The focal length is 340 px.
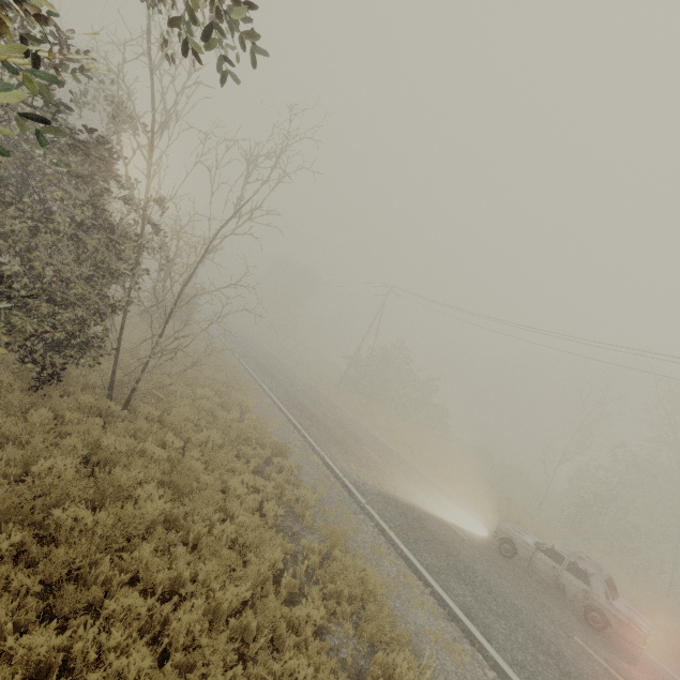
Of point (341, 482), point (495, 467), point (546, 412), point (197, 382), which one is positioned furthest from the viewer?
point (546, 412)

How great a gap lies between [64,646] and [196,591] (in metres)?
1.84

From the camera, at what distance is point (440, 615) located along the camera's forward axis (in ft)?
24.3

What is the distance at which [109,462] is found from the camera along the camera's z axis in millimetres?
6909

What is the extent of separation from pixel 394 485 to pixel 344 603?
7.73 m

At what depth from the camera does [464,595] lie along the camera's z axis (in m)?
8.31

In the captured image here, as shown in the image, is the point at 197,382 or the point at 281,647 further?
the point at 197,382

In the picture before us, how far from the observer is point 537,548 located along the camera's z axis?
1095 cm

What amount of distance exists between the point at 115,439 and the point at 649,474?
26.5m

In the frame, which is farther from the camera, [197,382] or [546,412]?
[546,412]

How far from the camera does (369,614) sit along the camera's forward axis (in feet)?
20.8

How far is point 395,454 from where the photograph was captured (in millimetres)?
19031

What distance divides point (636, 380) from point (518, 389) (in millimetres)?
17889

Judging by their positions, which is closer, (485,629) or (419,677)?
(419,677)

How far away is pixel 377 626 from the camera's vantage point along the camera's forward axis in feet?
19.5

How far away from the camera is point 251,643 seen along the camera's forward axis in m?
4.93

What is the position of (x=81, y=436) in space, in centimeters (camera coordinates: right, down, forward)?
(-531, 200, 703)

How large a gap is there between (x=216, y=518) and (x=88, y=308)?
6.18 metres

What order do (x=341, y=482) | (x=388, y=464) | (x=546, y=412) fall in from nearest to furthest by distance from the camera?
(x=341, y=482), (x=388, y=464), (x=546, y=412)

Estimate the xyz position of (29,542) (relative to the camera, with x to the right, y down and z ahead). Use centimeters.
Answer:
(-405, 264, 445)
